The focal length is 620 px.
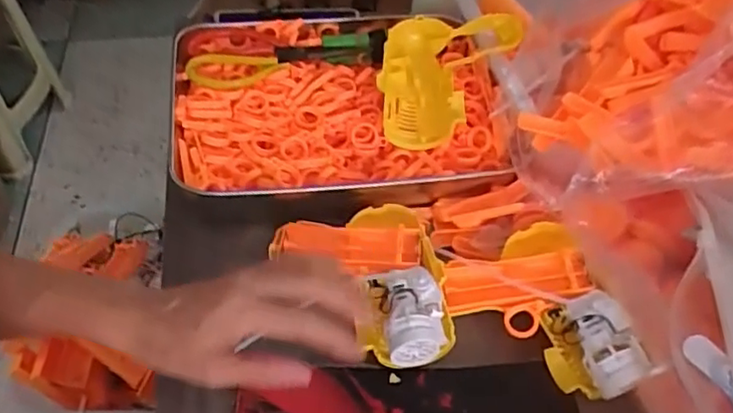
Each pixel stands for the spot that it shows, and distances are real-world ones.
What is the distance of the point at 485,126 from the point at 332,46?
6.72 inches

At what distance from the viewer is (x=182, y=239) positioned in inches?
20.69

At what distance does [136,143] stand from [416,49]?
1292 mm

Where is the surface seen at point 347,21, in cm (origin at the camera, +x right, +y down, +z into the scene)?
(-2.0, -19.3, 64.1)

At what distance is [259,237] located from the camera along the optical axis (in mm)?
521

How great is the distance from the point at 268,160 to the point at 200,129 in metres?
0.078

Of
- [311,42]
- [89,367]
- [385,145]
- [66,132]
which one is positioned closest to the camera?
[385,145]

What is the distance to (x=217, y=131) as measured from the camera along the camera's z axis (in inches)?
21.01

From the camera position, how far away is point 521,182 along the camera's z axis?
19.88 inches

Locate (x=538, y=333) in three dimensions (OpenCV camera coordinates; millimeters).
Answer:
(125, 92, 450)

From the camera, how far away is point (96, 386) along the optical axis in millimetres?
676

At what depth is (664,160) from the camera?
46.0 centimetres

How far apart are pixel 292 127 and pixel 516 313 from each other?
24.6 cm

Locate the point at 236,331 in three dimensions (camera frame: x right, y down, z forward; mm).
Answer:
(-77, 74, 364)

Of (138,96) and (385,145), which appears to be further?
(138,96)

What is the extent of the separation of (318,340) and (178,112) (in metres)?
0.269

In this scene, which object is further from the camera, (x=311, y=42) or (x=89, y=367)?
(x=89, y=367)

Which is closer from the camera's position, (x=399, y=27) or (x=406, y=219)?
(x=406, y=219)

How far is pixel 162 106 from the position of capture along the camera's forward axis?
161.6 centimetres

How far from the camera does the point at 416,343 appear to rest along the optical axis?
0.410 metres

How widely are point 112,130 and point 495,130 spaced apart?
1470 millimetres

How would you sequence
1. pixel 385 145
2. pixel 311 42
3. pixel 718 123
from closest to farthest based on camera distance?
pixel 718 123
pixel 385 145
pixel 311 42

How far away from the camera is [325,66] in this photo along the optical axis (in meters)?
0.595
